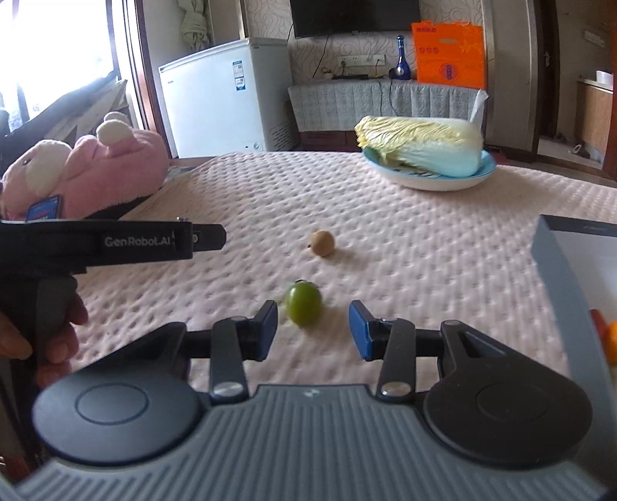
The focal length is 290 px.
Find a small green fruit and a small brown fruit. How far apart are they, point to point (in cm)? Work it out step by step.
Small green fruit: pixel (304, 303), depth ≈ 19.5 cm
Small brown fruit: pixel (323, 244), depth ≈ 26.0 cm
Offset across the image ≈ 4.2 cm
Depth offset = 26.0 − 19.5 = 6.5 cm
Distance = √(offset across the image² + depth offset²) = √(4.2² + 6.5²) = 7.7 cm
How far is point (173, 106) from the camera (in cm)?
177.4
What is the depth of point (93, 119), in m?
0.832
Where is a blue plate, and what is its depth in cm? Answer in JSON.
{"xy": [432, 181], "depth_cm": 32.1}
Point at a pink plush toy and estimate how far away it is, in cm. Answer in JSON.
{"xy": [89, 174], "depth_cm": 33.7}
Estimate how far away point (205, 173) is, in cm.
50.8
